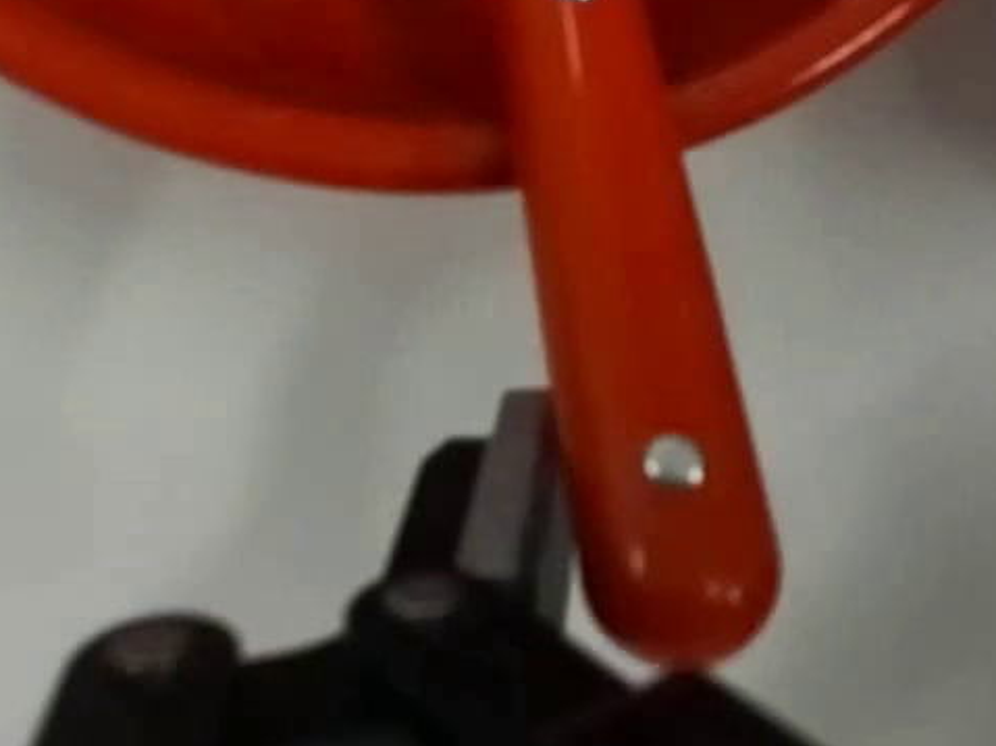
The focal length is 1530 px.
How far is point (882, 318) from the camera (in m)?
0.22
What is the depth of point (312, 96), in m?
0.17
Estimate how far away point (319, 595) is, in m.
0.21
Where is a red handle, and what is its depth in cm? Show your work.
Position in the image: (651, 416)
Endpoints: (536, 262), (696, 228)
Apparent size = sqrt((696 - 536)^2 + (262 - 228)^2) = 164 px
Actual size: about 1.5 cm
Distance = focal length * actual size / apparent size = 1530 * 1.5 / 164 = 14.0 cm
